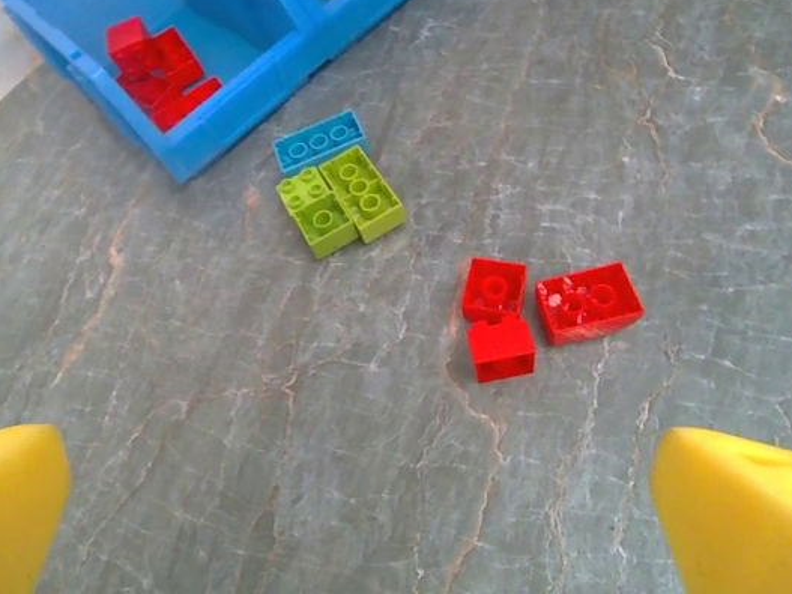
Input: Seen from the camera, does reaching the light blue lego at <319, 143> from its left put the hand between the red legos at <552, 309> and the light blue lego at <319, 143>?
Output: no
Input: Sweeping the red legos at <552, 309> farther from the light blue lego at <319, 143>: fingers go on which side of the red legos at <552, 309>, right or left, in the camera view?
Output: left
